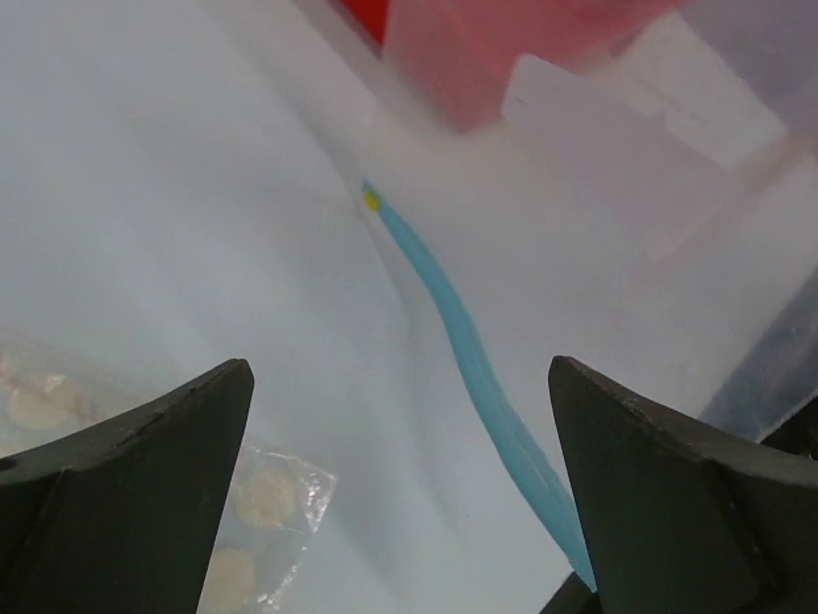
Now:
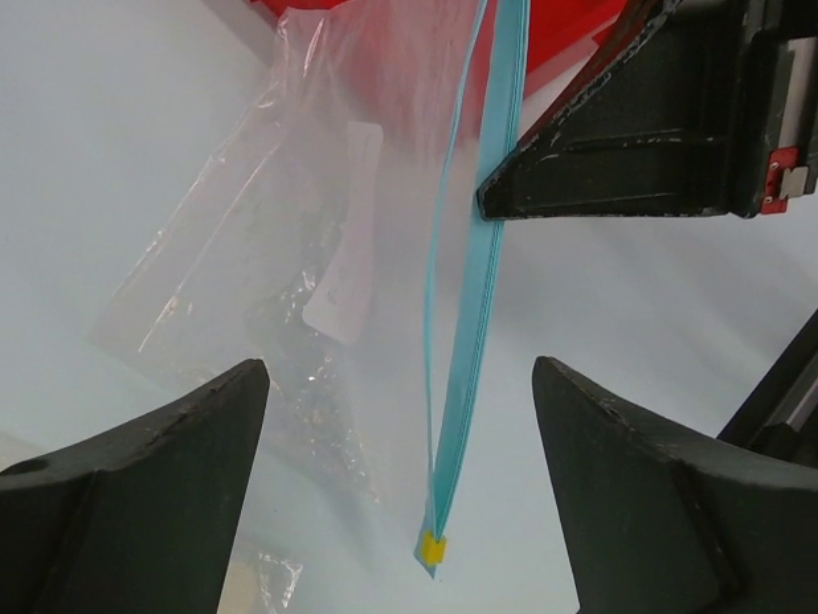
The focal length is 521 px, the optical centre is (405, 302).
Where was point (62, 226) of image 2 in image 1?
[127, 146]
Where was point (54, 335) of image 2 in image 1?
[116, 248]
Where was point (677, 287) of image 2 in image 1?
[678, 285]
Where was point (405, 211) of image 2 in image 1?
[451, 183]
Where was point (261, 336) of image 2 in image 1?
[317, 277]
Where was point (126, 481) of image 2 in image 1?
on the gripper
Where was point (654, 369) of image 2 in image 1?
[658, 353]
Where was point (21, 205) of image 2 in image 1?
[86, 119]
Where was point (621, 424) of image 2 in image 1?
on the gripper
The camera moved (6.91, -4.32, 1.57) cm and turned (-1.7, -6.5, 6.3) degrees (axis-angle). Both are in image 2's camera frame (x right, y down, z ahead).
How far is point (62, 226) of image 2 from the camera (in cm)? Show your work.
Match in image 1: (127, 146)
Lens distortion: small
With the camera's turn undone = (127, 146) rotated by (1.7, 6.5, -6.3) degrees = (182, 165)
Parallax in x = 182 - 62 = 120 px
Pixels from centre = 182 - 405 = -223 px
Depth = (focal length * move right - pixels from centre * move ahead) / parallax = (521 * 6.91 - (-223) * 1.57) / 120 = (3600.11 - (-350.11)) / 120 = 3950.22 / 120 = 32.9 cm
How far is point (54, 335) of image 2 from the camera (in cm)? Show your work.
Match in image 1: (116, 248)
Lens distortion: small
With the camera's turn undone = (116, 248) rotated by (1.7, 6.5, -6.3) degrees = (184, 263)
Parallax in x = 184 - 54 = 130 px
Pixels from centre = 184 - 405 = -221 px
Depth = (focal length * move right - pixels from centre * move ahead) / parallax = (521 * 6.91 - (-221) * 1.57) / 130 = (3600.11 - (-346.97)) / 130 = 3947.08 / 130 = 30.4 cm
